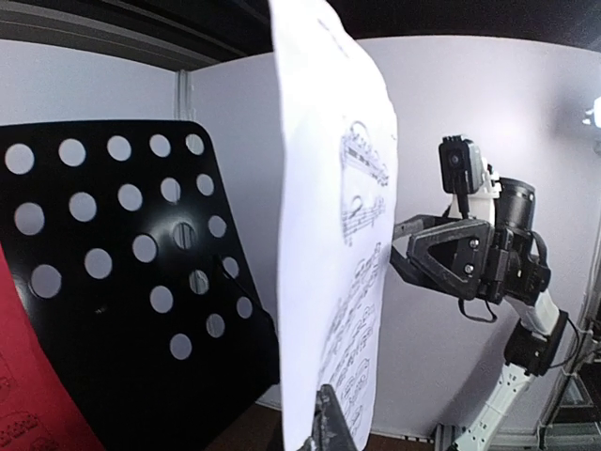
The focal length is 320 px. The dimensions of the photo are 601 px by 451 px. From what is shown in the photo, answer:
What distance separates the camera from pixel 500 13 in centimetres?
199.6

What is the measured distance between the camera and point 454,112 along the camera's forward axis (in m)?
0.542

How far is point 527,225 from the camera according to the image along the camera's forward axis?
0.967 feet

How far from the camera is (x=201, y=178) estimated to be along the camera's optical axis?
0.935ft

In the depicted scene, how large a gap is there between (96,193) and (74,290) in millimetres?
72

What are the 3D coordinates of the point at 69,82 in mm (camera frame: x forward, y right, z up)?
(454, -478, 305)

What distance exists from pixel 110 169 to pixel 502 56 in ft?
2.221

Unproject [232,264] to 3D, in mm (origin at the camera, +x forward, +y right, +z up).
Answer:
(299, -74, -28)

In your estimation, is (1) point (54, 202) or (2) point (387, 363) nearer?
(1) point (54, 202)

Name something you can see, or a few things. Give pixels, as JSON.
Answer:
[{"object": "paper", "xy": [324, 235]}]

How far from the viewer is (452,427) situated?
2.202 feet

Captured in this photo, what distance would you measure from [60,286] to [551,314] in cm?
61.6

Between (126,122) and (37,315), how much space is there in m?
0.165

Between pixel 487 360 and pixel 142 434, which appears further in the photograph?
pixel 487 360

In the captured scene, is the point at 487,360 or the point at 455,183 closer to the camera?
the point at 455,183

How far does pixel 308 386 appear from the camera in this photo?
75 mm

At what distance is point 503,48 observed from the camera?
47.4 cm

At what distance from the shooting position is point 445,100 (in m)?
0.543
